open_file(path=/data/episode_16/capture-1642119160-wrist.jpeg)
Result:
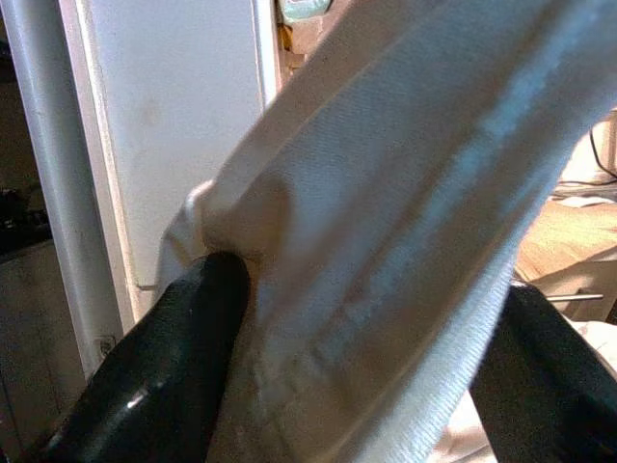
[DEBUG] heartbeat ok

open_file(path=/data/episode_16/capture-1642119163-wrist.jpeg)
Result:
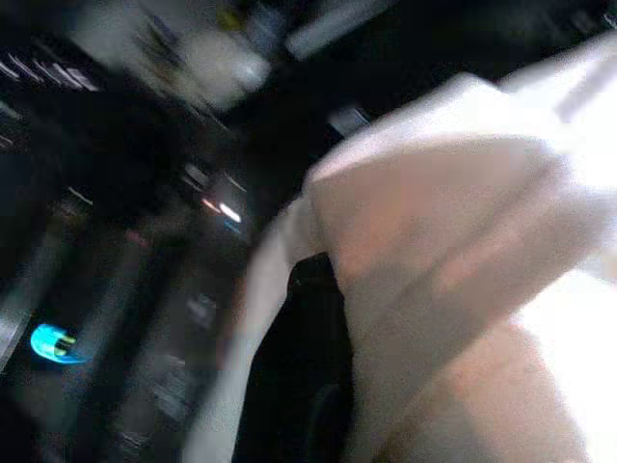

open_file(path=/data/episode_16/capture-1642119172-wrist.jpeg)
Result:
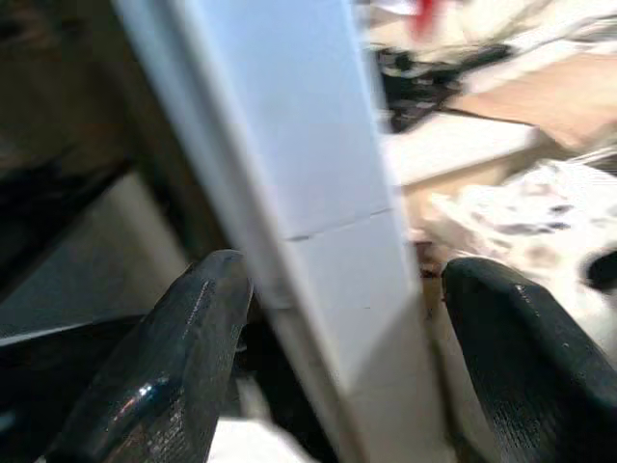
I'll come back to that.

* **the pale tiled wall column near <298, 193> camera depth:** 438 mm
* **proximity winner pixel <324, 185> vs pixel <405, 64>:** pixel <324, 185>
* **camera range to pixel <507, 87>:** 820 mm
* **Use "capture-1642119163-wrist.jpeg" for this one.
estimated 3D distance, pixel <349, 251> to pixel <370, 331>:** 18 mm
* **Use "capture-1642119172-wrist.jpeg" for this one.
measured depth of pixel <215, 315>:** 75 mm
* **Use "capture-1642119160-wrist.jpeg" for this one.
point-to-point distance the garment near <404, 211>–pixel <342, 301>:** 19 mm
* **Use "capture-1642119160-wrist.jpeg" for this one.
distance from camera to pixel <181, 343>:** 63 mm
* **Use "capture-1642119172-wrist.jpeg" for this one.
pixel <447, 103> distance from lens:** 829 mm
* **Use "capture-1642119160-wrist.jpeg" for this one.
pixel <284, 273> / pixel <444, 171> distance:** 36 mm
